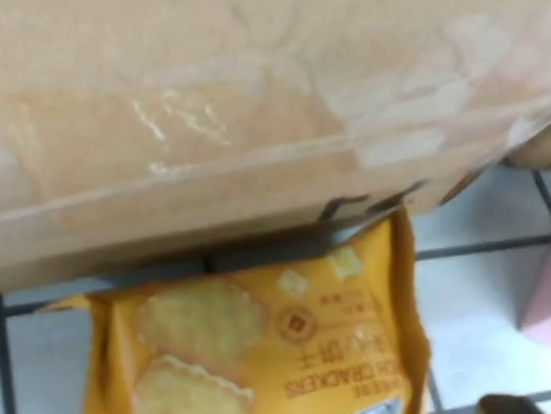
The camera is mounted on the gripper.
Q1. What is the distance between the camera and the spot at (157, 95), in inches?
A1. around 4.3 inches

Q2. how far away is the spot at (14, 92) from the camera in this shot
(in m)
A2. around 0.100 metres

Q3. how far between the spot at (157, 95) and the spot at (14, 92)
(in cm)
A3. around 1.8 centimetres

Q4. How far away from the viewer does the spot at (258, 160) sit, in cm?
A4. around 14.3 centimetres

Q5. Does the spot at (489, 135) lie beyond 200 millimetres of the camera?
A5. no

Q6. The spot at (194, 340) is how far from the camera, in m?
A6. around 0.171 metres

